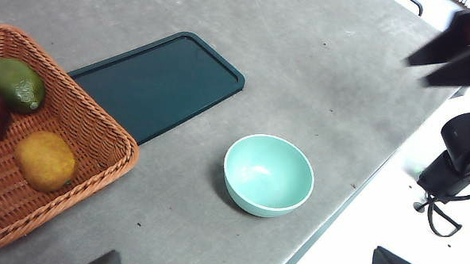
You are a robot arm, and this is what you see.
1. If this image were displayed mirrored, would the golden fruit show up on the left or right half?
right
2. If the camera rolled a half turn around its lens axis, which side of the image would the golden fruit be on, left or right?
right
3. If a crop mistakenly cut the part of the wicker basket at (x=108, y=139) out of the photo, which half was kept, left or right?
right
